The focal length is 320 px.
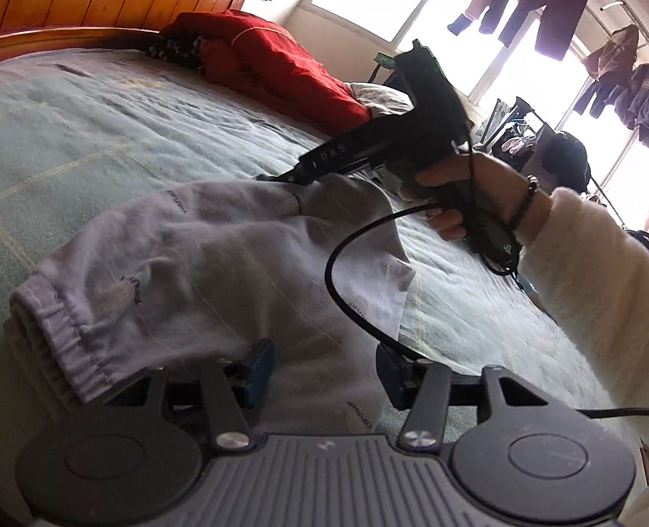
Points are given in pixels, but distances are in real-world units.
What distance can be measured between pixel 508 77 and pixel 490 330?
8.658ft

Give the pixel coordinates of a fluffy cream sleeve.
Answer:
(593,291)

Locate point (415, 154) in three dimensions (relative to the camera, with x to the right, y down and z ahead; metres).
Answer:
(0.078, -0.094, 0.254)

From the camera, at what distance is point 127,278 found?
4.72 inches

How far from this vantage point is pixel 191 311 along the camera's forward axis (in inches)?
5.30

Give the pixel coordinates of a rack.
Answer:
(636, 20)

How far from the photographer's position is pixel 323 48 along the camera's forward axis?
203.2 cm

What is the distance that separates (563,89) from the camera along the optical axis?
1.873m

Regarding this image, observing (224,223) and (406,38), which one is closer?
(224,223)

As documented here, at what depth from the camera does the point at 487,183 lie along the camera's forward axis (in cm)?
24.7

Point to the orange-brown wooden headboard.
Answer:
(95, 11)

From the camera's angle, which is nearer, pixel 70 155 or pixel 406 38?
pixel 70 155

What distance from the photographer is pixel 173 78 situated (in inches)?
21.32

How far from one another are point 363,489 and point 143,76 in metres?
0.679

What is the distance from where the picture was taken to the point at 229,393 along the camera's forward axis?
0.260 ft

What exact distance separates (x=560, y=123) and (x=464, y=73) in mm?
982

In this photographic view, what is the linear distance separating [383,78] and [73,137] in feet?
6.331

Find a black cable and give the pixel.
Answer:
(338,297)

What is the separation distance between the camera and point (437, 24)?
1.850 meters

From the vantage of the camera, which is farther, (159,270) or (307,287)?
(307,287)

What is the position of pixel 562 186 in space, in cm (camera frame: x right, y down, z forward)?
(159.7, -53.6, 165.4)
